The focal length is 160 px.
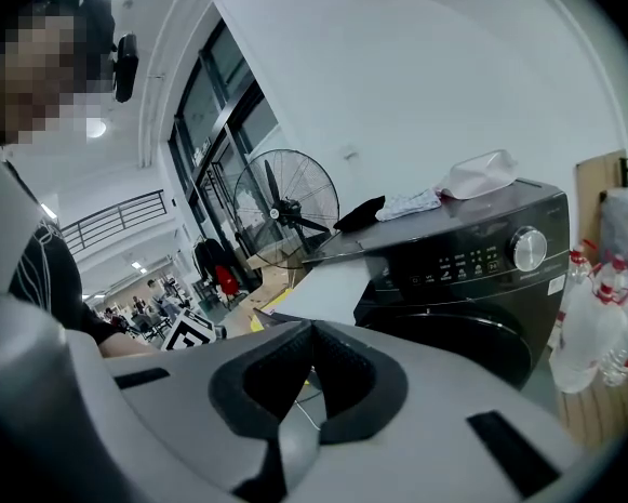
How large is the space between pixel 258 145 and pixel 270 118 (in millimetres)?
375

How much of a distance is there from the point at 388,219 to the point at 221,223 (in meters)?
3.556

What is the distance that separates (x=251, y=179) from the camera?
2021 mm

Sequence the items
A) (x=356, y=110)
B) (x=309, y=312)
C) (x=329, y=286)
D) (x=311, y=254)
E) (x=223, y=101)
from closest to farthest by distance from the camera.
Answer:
1. (x=309, y=312)
2. (x=329, y=286)
3. (x=311, y=254)
4. (x=356, y=110)
5. (x=223, y=101)

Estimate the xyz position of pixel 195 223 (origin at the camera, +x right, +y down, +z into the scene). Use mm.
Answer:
(-3250, -739, 3845)

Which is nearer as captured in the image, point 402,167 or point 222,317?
point 402,167

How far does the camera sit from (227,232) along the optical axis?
123.89 inches

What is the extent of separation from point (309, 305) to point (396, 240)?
0.207 metres

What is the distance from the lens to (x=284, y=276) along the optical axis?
1564 mm

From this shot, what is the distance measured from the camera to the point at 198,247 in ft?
9.906

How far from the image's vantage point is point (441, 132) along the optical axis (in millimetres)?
637

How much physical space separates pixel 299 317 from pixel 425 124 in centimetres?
112.2

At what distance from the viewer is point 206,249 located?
3.039m

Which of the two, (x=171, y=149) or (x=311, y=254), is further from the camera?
(x=171, y=149)

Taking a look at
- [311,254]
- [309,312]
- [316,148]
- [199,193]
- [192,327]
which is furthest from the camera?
[199,193]

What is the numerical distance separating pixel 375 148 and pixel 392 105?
0.957 ft

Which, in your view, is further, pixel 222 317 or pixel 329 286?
pixel 222 317

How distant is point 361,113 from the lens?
818mm

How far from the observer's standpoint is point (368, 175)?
988 millimetres

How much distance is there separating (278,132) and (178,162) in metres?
4.076

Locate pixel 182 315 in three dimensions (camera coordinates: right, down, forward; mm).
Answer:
(-191, 95, 193)

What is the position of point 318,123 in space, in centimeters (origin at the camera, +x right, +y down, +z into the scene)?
(3.2, -92.1, 99.0)

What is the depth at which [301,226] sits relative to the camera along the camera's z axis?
46.15 inches
